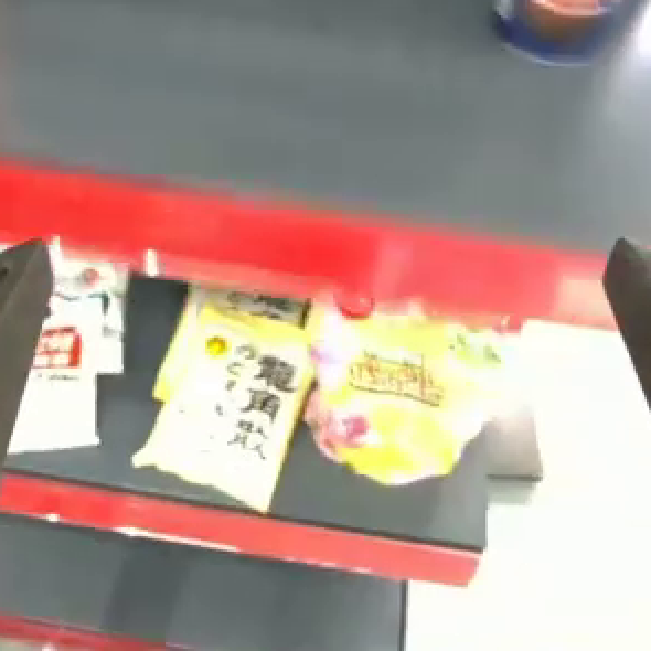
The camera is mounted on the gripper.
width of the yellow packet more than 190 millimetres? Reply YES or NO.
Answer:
NO.
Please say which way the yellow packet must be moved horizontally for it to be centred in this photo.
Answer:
Right.
